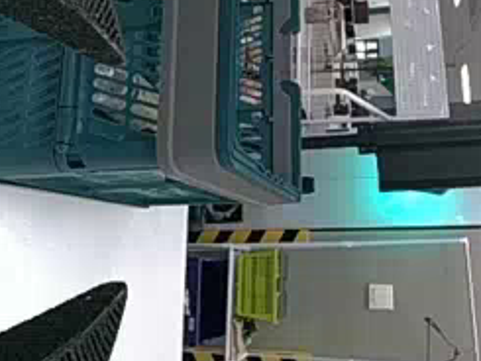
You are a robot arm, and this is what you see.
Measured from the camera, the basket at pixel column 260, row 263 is 2.03m away.
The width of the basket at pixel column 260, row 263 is 0.22m.
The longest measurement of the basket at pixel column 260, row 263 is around 0.31m.
